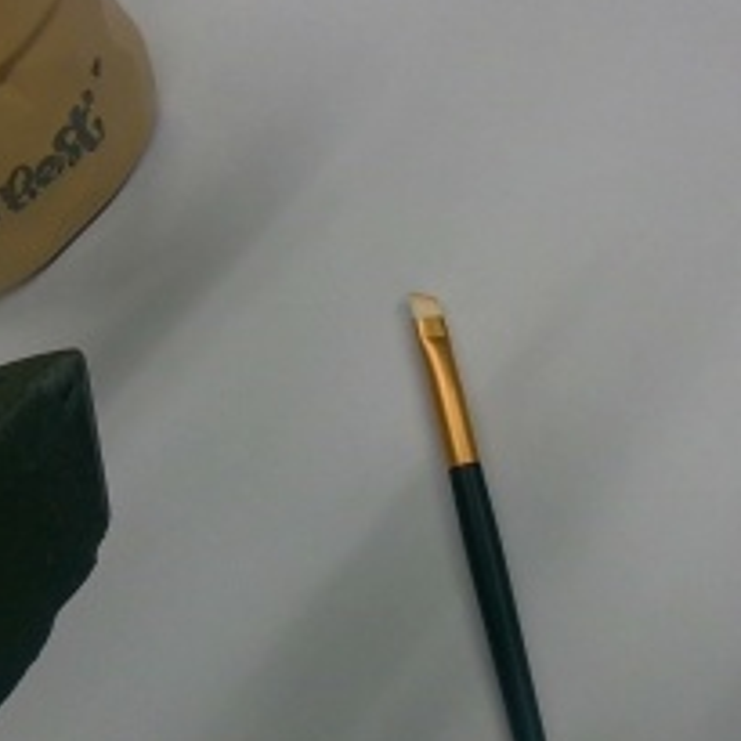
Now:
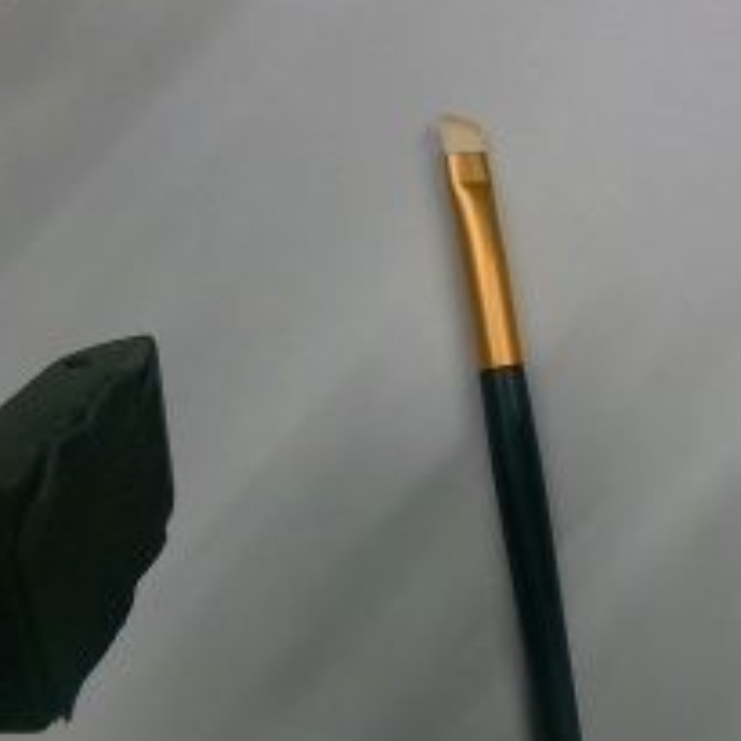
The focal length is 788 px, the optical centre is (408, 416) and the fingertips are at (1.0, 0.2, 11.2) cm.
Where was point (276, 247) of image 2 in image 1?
[295, 390]
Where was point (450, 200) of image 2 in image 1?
[419, 350]
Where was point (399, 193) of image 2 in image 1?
[385, 347]
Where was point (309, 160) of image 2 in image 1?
[318, 328]
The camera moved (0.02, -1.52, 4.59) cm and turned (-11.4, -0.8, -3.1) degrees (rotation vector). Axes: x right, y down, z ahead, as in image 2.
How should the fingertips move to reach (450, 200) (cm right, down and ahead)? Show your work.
Same point in image 1: (419, 350)
Lens distortion: small
With the camera's turn undone = (419, 350) rotated by (11.4, 0.8, 3.1) degrees = (439, 188)
Parallax in y = 188 - 200 = -12 px
Pixels from centre = 188 - 416 = -228 px
Depth = (focal length * move down - pixels from centre * move ahead) / parallax = (788 * (-1.52) - (-228) * 4.59) / (-12) = (-1197.76 - (-1046.52)) / (-12) = -151.24 / (-12) = 12.6 cm
Right of the camera = (x - centre x) * depth / focal length = (450 - 408) * 12.6 / 788 = 0.7 cm
Down from the camera = (y - centre y) * depth / focal length = (200 - 416) * 12.6 / 788 = -3.5 cm
From the fingertips = (right, down, depth) - fingertips = (0.7, -3.5, 12.6) - (1.0, 0.2, 11.2) = (-0.3, -3.7, 1.4) cm
Between the fingers? no
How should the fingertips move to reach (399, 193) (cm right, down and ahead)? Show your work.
Same point in image 1: (385, 347)
Lens distortion: small
With the camera's turn undone = (385, 347) rotated by (11.4, 0.8, 3.1) degrees = (404, 183)
Parallax in y = 183 - 193 = -10 px
Pixels from centre = 183 - 416 = -233 px
Depth = (focal length * move down - pixels from centre * move ahead) / parallax = (788 * (-1.52) - (-233) * 4.59) / (-10) = (-1197.76 - (-1069.47)) / (-10) = -128.29 / (-10) = 12.8 cm
Right of the camera = (x - centre x) * depth / focal length = (399 - 408) * 12.8 / 788 = -0.1 cm
Down from the camera = (y - centre y) * depth / focal length = (193 - 416) * 12.8 / 788 = -3.6 cm
From the fingertips = (right, down, depth) - fingertips = (-0.1, -3.6, 12.8) - (1.0, 0.2, 11.2) = (-1.1, -3.8, 1.6) cm
Between the fingers? no
